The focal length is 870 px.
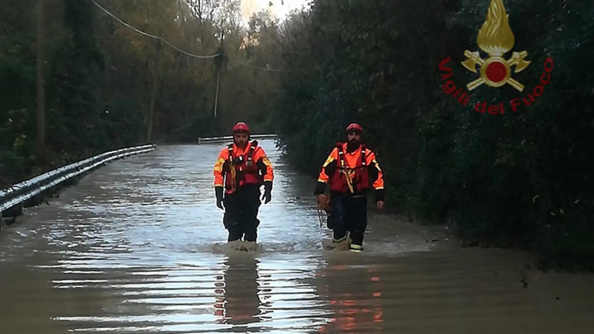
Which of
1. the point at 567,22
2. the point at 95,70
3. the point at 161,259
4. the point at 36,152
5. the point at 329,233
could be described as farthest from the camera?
the point at 95,70

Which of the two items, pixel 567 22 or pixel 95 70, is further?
pixel 95 70

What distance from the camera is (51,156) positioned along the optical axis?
37531 mm

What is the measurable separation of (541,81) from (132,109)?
195 feet

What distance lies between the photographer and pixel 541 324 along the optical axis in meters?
7.21

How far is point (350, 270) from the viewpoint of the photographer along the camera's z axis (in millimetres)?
10078

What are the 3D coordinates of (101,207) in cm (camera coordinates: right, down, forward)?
(-417, 87, 1861)

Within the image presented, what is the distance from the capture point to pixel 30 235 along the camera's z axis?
13680 mm

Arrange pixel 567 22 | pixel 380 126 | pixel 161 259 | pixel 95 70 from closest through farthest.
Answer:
pixel 567 22 → pixel 161 259 → pixel 380 126 → pixel 95 70

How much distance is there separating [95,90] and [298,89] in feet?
73.9

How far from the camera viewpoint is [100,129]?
52.3 metres

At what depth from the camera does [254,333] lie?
6.86 m

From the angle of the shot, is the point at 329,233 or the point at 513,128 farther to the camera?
the point at 329,233

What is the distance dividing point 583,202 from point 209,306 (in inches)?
179

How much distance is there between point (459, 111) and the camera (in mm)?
12039

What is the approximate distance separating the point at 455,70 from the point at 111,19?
4743 centimetres

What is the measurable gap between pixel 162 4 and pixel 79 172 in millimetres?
43785

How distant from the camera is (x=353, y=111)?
797 inches

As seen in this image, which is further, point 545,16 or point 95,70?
point 95,70

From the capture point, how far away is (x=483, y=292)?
8.61 metres

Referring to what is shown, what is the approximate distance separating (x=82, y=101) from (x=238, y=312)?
132ft

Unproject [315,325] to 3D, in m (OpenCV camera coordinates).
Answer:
(0.15, 1.30, 7.11)

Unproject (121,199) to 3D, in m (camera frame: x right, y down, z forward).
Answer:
(-4.18, 0.77, 20.75)
